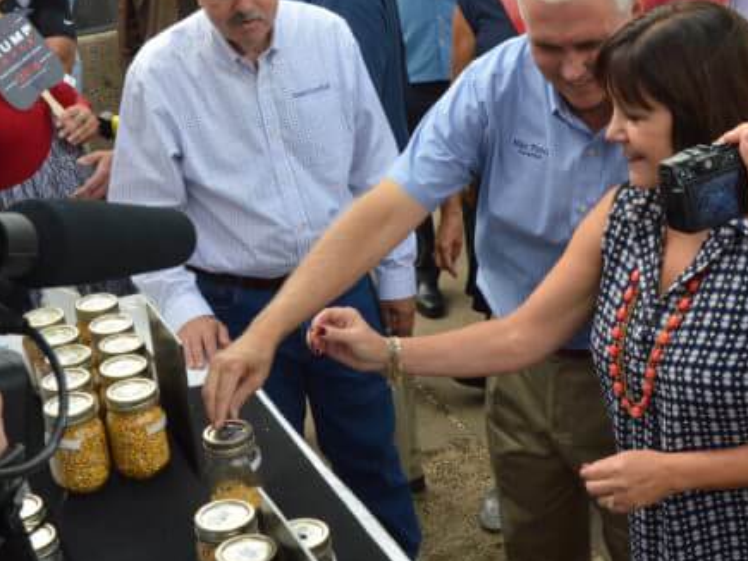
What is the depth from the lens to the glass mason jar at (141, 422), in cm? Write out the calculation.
Edge pixels: (128, 378), (147, 479)
Real size across the view ≈ 19.2 cm
Apparent size = sqrt((147 - 128)^2 + (479 - 378)^2) = 103 px
Focal length ≈ 1220 px
Depth = focal length * real size / apparent size = 1220 * 19.2 / 103 = 227.4 cm
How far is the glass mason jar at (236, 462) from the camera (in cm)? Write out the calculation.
Edge pixels: (240, 419), (250, 504)
Real size across the view ≈ 15.2 cm
Apparent size = sqrt((250 - 240)^2 + (504 - 419)^2) = 86 px
Depth = focal length * real size / apparent size = 1220 * 15.2 / 86 = 215.6 cm
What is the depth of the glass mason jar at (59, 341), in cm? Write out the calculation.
Edge pixels: (30, 362), (74, 326)
Real size across the view ≈ 11.9 cm
Apparent size = sqrt((74 - 30)^2 + (362 - 326)^2) = 57 px
Depth = focal length * real size / apparent size = 1220 * 11.9 / 57 = 254.7 cm
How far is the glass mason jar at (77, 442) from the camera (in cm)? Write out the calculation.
Edge pixels: (71, 392), (83, 493)
Real size across the view ≈ 18.8 cm
Apparent size = sqrt((83 - 71)^2 + (493 - 392)^2) = 102 px
Depth = focal length * real size / apparent size = 1220 * 18.8 / 102 = 224.9 cm
